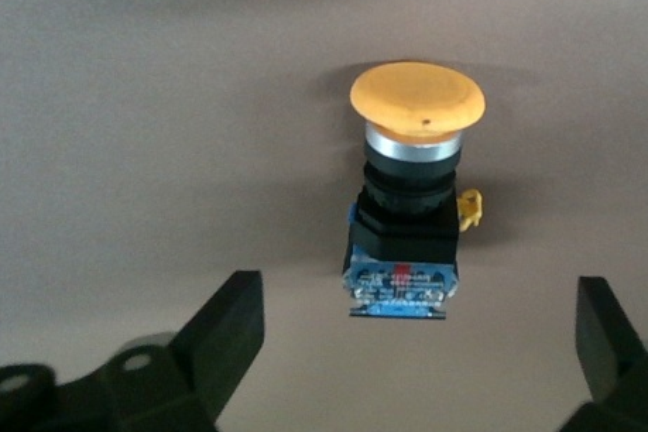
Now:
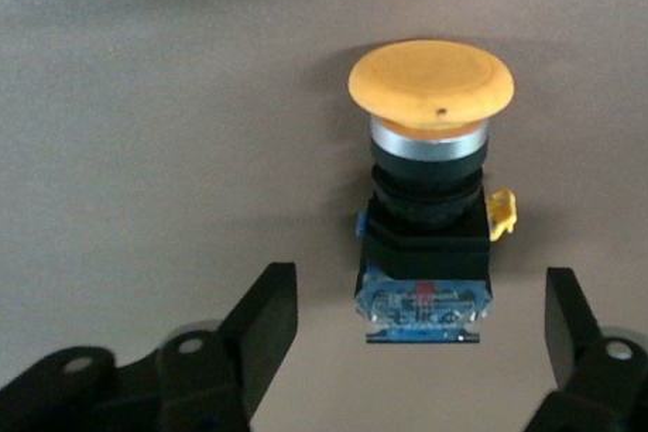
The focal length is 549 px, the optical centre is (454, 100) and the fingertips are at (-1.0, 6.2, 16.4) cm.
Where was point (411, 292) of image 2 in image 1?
[391, 273]
